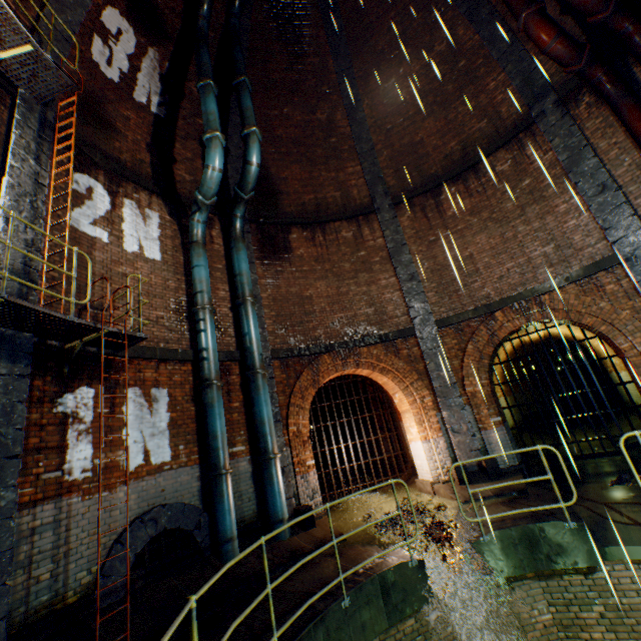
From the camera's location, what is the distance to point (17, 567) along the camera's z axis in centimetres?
441

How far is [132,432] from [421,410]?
7.70 meters

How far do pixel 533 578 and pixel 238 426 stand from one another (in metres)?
6.73

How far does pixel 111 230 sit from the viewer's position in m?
7.68

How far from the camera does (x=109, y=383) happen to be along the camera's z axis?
6.43m

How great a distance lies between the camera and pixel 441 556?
6.18 meters

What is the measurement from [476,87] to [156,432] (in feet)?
46.4

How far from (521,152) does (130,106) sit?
11796mm

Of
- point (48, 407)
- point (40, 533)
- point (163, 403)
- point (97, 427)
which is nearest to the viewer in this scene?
point (40, 533)

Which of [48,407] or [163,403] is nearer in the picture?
[48,407]

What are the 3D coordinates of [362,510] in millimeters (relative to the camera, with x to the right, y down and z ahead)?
(1320, 6028, 10180)

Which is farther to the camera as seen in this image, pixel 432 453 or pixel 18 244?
pixel 432 453

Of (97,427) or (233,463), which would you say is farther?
(233,463)

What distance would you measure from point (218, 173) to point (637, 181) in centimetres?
1041

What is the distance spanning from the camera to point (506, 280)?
9.88 m

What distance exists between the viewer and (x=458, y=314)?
10.2 m

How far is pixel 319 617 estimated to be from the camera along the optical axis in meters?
4.30

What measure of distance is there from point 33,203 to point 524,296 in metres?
11.9

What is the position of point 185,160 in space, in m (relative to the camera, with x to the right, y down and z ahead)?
(-4.39, -5.21, 10.45)

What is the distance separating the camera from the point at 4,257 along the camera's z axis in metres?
5.19

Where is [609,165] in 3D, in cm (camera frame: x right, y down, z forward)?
(746, -399, 827)

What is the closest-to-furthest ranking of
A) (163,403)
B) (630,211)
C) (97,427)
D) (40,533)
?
(40,533), (97,427), (163,403), (630,211)

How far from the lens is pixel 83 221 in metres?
7.10
